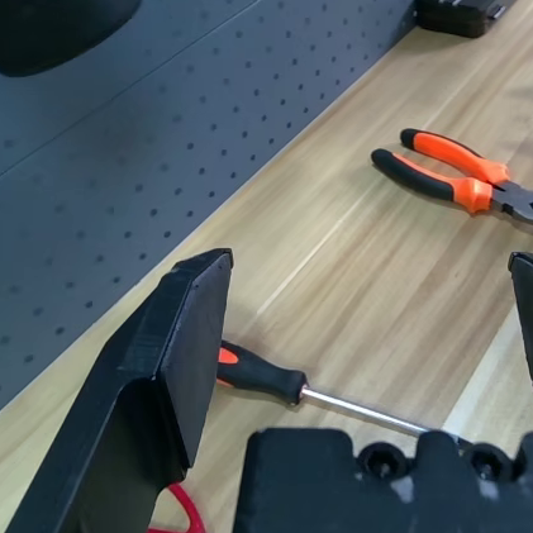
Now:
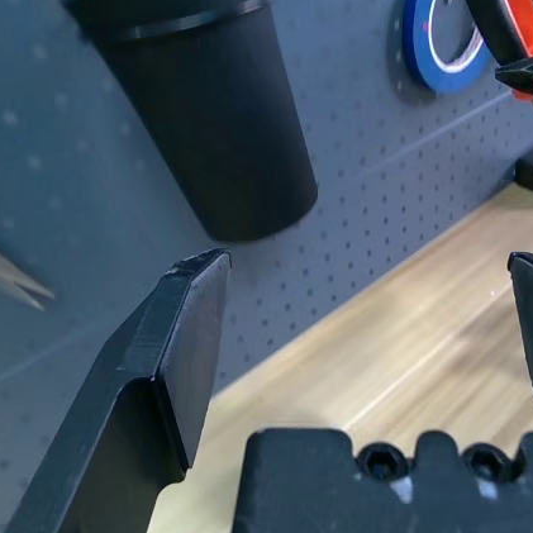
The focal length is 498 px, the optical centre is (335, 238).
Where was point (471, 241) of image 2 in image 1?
[378, 92]
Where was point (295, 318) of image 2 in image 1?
[191, 204]
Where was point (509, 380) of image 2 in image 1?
[433, 224]
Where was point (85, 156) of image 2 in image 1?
out of view
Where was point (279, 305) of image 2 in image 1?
[167, 190]
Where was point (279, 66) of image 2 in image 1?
out of view
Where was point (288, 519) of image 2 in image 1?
on the gripper
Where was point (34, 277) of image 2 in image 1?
out of view
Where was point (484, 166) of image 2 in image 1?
[380, 5]
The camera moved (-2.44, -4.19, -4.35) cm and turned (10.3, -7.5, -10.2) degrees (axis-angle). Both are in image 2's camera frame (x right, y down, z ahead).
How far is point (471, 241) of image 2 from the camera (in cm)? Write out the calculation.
In image 1: (378, 92)
Lens distortion: small
Corrected for the turn = (378, 92) rotated by (-10.3, 7.5, 10.2) degrees = (459, 198)
Parallax in y = 198 − 241 = -43 px
Pixels from centre = 198 − 238 = -40 px
Depth = (focal length × move down − pixels from centre × move ahead) / parallax = (498 × (-4.19) − (-40) × (-4.35)) / (-43) = (-2086.62 − 174) / (-43) = -2260.62 / (-43) = 52.6 cm
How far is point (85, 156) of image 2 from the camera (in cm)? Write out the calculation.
In image 1: out of view, so can't triangulate
Estimated depth ≈ 26.9 cm
